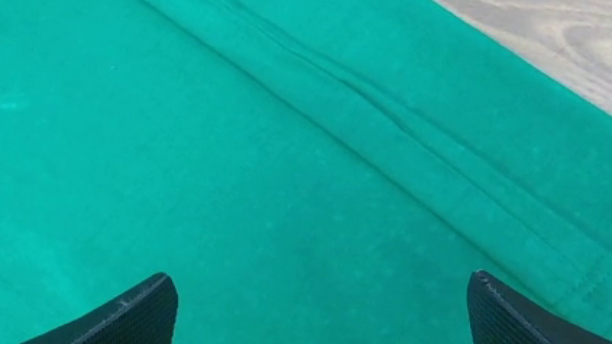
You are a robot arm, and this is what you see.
Prompt: From the tips of the fingers, how far forward along the approach axis is the green cloth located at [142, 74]? Answer in a sentence.
Response: The approach-axis offset between the TCP and the green cloth is 0.148m.

Prompt: Whether the green cloth is to the gripper's right. Write 1 for yes and 0 for no.
Response: 0

